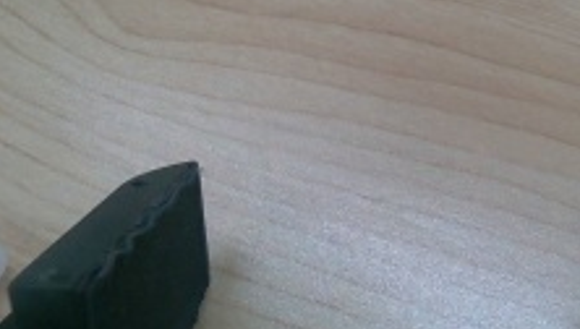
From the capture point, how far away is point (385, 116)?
11.7cm

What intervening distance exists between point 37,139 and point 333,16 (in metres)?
0.07

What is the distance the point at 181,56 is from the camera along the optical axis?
0.13m

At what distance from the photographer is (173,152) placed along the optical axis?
4.73 inches

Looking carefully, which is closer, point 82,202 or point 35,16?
point 82,202

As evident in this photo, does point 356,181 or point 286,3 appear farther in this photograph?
point 286,3

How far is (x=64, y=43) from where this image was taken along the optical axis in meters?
0.14

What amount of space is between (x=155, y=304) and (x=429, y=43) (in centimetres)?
8.2

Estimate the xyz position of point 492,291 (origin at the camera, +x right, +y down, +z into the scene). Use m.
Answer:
(0.036, 0.023, 0.097)

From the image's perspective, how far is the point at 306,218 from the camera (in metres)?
0.11

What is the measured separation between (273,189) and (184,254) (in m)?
0.03

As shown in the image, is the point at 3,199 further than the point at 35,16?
No

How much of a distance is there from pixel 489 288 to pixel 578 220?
0.02 meters

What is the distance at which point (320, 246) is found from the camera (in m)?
0.11

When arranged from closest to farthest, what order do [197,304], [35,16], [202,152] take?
[197,304] < [202,152] < [35,16]

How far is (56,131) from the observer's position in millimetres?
127

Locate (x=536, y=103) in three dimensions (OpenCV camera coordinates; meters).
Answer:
(0.052, -0.013, 0.113)

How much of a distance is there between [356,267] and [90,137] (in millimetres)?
62

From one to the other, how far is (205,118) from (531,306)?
0.07 meters

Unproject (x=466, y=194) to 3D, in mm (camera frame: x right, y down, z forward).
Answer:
(34, 6, 106)

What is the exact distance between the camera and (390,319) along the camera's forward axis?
0.10 metres

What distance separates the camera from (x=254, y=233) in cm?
10.9

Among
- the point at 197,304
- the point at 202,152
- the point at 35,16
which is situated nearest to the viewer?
the point at 197,304
